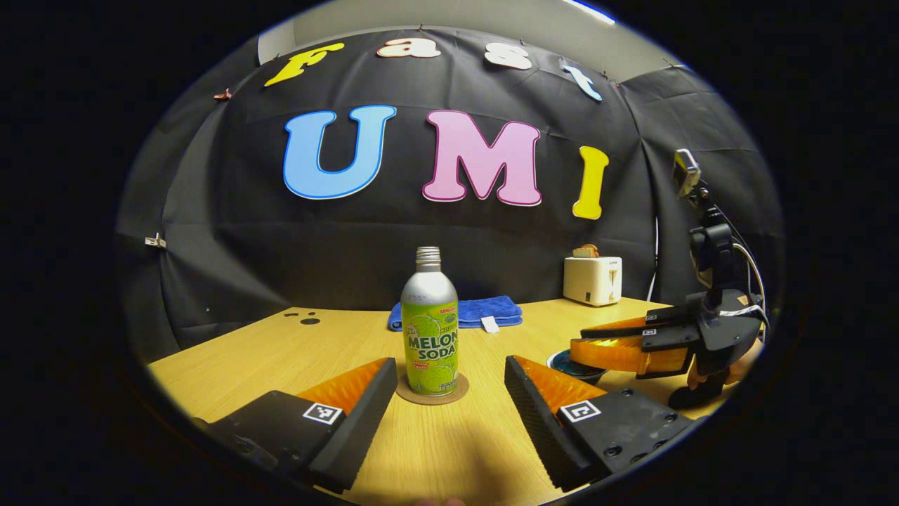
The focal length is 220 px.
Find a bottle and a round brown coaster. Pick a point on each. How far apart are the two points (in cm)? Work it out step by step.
Bottle: pixel (429, 299), depth ≈ 21.4 cm
Round brown coaster: pixel (423, 399), depth ≈ 21.8 cm
Gap in the image plane ≈ 14.6 cm
Depth gap = 21.8 − 21.4 = 0.4 cm
Distance = √(gap in the image plane² + depth gap²) = √(14.6² + 0.4²) = 14.6 cm
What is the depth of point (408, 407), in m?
0.204
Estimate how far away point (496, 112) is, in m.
0.546
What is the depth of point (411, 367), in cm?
22.9
